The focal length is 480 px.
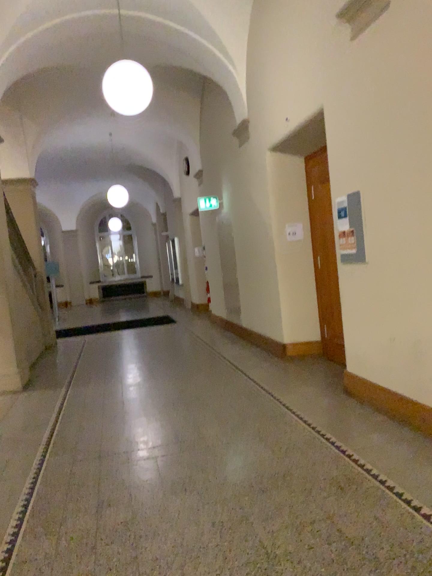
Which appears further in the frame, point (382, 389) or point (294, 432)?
point (382, 389)

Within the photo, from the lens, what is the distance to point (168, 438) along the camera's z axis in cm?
376

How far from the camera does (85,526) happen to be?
8.62 feet

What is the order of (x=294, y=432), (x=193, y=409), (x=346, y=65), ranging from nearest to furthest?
(x=294, y=432)
(x=346, y=65)
(x=193, y=409)

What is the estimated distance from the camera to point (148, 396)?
4863 millimetres

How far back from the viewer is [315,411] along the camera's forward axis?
13.2 feet

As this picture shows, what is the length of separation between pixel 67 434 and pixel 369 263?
2.91m

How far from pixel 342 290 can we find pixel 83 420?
8.76ft

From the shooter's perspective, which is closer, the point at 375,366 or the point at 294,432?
the point at 294,432

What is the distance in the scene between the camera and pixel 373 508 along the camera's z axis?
252 cm

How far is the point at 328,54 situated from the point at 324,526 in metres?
3.65

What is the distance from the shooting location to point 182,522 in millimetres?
2566

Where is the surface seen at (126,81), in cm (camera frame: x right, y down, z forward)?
(-88, -199, 474)

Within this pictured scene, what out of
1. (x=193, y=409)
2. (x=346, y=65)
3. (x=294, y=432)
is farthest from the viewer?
(x=193, y=409)

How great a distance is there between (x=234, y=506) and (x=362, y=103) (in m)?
3.05

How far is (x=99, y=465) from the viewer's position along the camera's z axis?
11.2 feet

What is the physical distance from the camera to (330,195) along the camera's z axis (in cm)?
438

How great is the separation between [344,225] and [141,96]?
244 centimetres

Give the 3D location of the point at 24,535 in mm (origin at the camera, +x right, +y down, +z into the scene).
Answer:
(-1044, 1393, 2619)

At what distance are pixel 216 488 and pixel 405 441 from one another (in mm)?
1416

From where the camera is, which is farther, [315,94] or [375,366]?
[315,94]

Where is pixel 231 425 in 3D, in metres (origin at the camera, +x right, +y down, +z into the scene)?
(0.14, 1.18, 3.92)

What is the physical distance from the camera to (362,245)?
13.2ft
